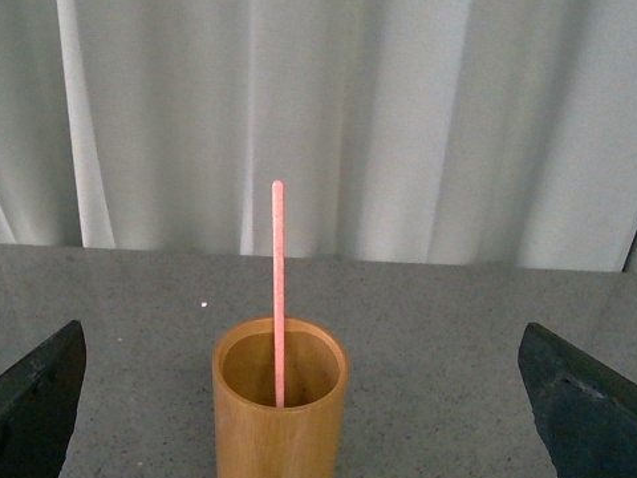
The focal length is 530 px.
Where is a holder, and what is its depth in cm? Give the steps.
Location: (278, 452)
Edges: (215, 423), (341, 423)
Size in pixels = 341 - 215 = 126 px
Physical size: about 7.5 cm
Distance from the camera = focal length * physical size / size in pixels = 530 * 7.5 / 126 = 31.5 cm
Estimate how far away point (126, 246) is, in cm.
66.5
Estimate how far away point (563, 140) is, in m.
0.55
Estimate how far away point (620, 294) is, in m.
0.58
